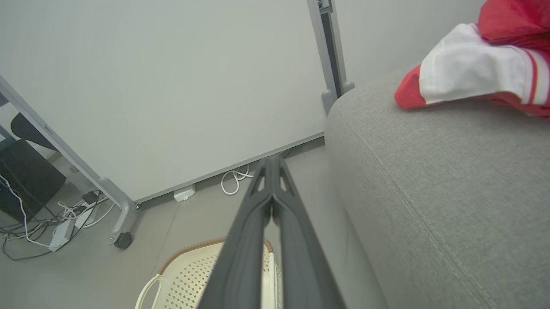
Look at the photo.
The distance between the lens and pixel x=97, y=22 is 56.3 cm.
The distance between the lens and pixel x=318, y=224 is 62.0 cm.
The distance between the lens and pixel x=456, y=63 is 23.3 cm.
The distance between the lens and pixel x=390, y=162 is 26.4 cm.
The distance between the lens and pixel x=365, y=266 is 49.0 cm.
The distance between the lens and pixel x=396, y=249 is 22.7 cm.
